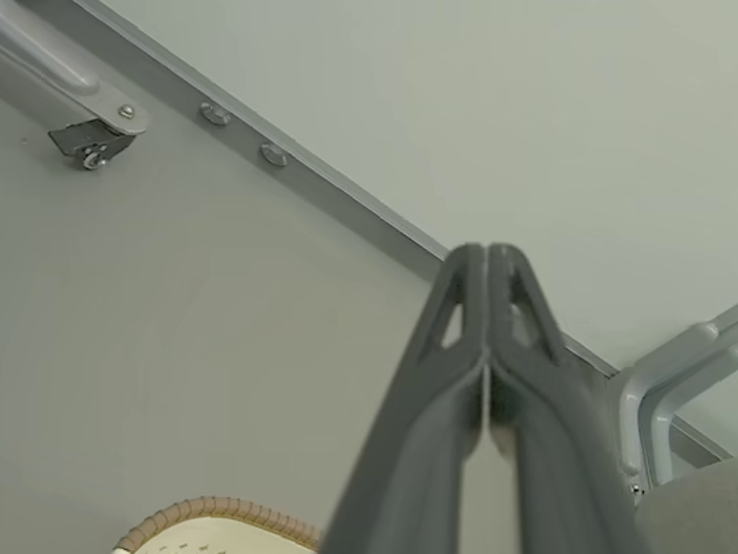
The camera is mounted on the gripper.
- Could you estimate how far the spot at pixel column 219, row 190 is from the camera (inches)?
- ~29.4 in
- depth from camera for the spot at pixel column 704, row 157
Report lengths in inches.
- ~25.9 in
- Camera distance of the spot at pixel column 78, row 84 (inches)?
- ~24.1 in
- Estimate the extra distance from the camera to the spot at pixel column 637, row 343 compared with the spot at pixel column 80, row 88. Report lengths in inches.
- ~9.5 in
